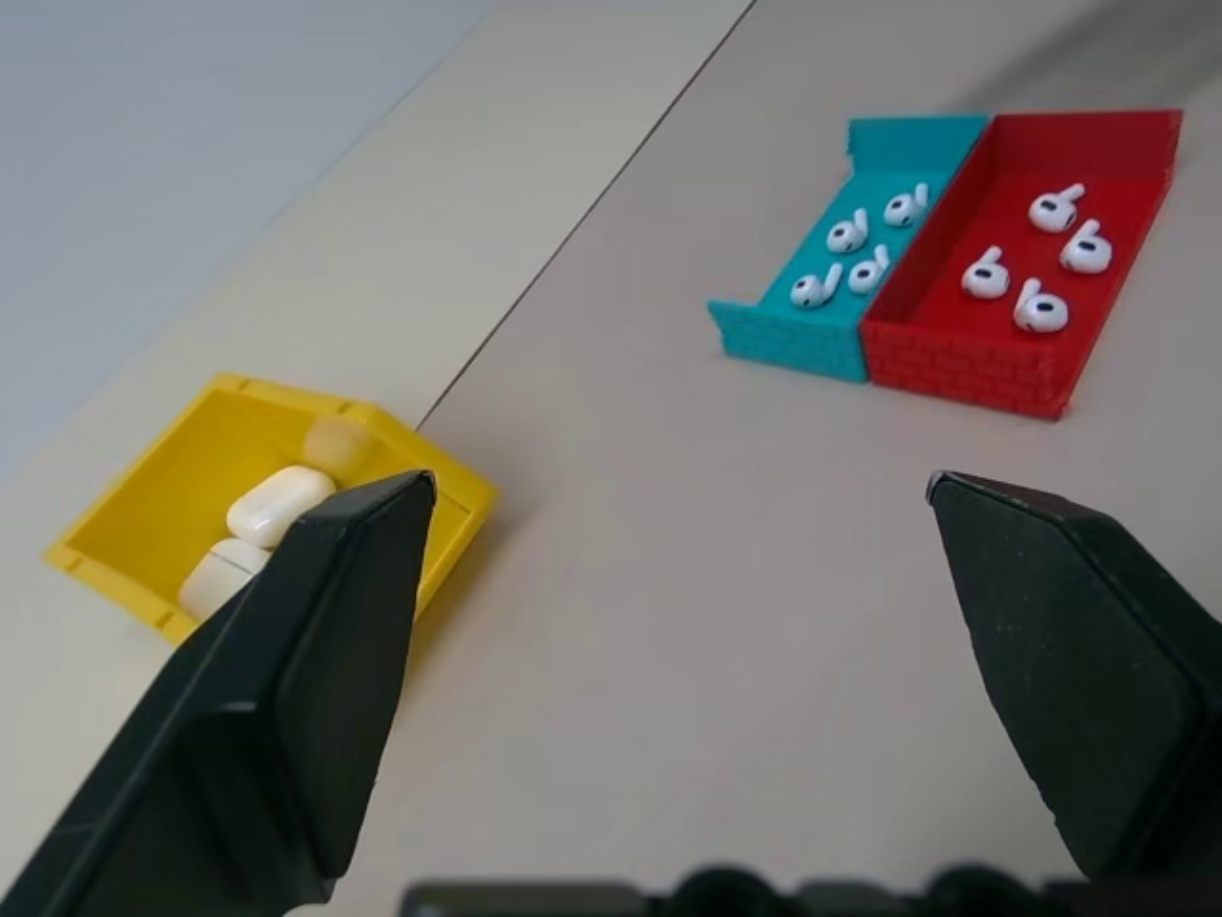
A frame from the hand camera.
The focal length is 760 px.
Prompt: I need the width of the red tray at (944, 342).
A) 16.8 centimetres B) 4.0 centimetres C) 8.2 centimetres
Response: C) 8.2 centimetres

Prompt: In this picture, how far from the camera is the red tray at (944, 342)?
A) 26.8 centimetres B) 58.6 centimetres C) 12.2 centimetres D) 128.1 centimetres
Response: A) 26.8 centimetres

